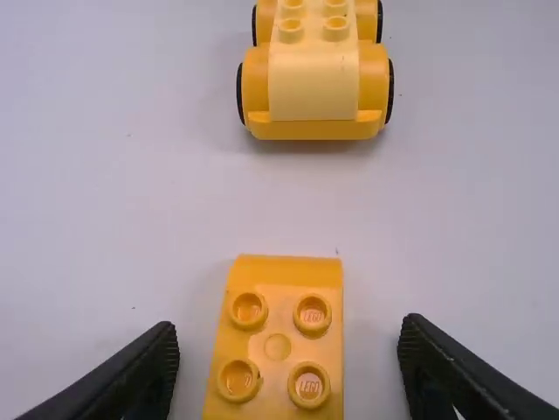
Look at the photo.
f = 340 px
Q: gap between jaw tips and the studded block at (281, 337) (mm)? Number only.
A: 12
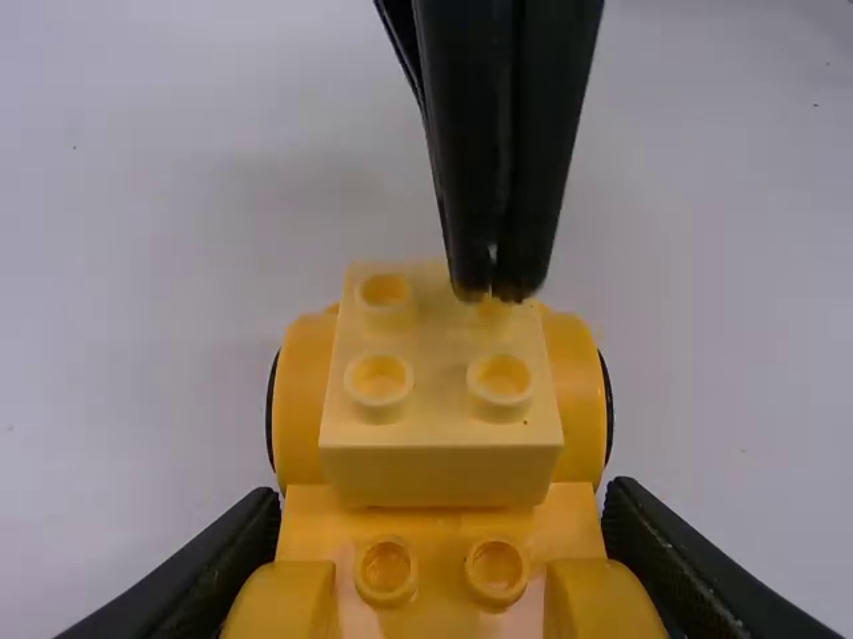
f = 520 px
Q: gap between jaw tips and the pale yellow two-by-two-stud brick at (440, 431) (mm)? Number only.
A: 29
